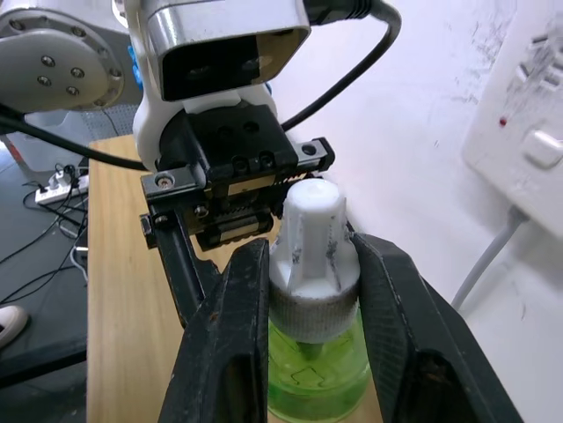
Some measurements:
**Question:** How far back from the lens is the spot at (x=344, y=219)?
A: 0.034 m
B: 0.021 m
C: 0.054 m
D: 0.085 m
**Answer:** D: 0.085 m

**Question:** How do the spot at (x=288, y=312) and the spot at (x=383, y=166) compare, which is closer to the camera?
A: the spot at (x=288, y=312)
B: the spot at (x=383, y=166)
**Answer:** A: the spot at (x=288, y=312)

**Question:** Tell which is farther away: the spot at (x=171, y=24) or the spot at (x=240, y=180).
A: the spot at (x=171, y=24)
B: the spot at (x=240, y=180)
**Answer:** B: the spot at (x=240, y=180)

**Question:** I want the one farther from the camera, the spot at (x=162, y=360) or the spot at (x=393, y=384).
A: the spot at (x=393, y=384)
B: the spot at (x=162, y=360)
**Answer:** B: the spot at (x=162, y=360)

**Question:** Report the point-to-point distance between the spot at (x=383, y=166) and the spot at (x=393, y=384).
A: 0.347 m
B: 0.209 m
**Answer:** A: 0.347 m

